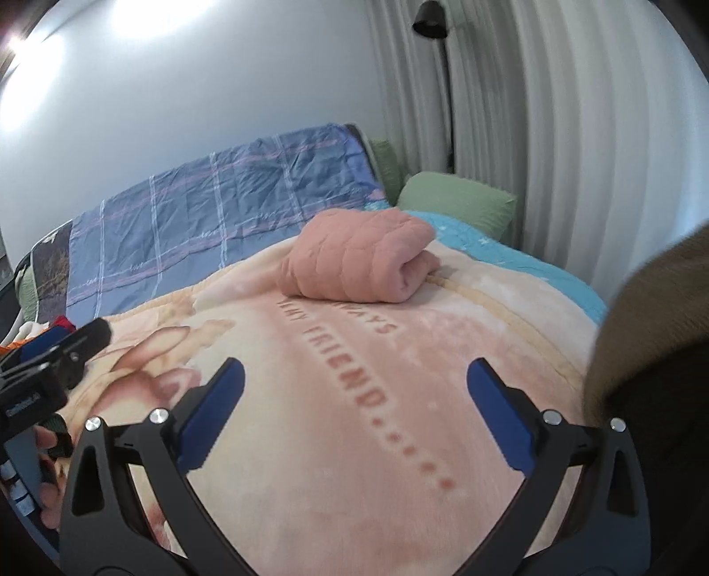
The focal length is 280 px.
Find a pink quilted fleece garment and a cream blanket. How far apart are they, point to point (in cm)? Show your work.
Pink quilted fleece garment: at (348, 254), depth ≈ 45.0 cm
Cream blanket: at (355, 457), depth ≈ 20.8 cm
Gap in the image plane ≈ 20.0 cm
Depth gap = 45.0 - 20.8 = 24.2 cm
Distance = sqrt(gap in the image plane^2 + depth gap^2) = sqrt(20.0^2 + 24.2^2) = 31.4 cm
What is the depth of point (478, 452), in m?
0.188
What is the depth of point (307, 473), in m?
0.201
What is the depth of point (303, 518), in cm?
16.4
